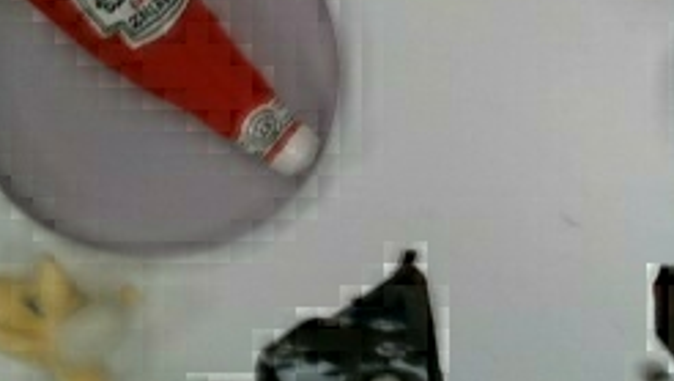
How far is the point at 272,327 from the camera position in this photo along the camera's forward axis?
57.4 cm

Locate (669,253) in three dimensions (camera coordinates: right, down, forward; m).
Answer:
(0.224, 0.043, 0.562)

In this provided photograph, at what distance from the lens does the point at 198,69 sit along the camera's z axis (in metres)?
0.515

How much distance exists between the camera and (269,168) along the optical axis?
1.814ft

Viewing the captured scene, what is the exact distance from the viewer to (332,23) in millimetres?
555

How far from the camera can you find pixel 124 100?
21.74 inches

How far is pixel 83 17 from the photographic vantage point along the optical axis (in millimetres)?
512

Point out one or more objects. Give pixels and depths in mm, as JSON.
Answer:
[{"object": "ketchup bottle", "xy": [163, 31], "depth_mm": 512}]

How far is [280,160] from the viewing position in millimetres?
524

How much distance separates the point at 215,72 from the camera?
0.517m
